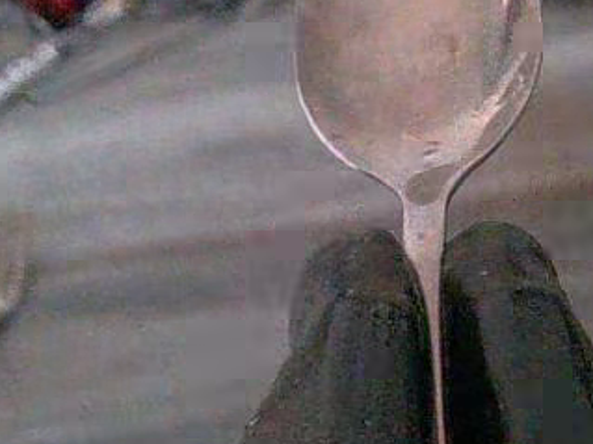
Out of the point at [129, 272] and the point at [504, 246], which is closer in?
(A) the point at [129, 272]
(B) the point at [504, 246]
B
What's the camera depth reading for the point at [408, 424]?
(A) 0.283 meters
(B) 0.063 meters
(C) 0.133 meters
B
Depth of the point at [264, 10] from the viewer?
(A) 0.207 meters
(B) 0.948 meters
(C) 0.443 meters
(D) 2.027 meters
C
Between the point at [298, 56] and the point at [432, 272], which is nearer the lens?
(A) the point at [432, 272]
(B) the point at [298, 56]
A
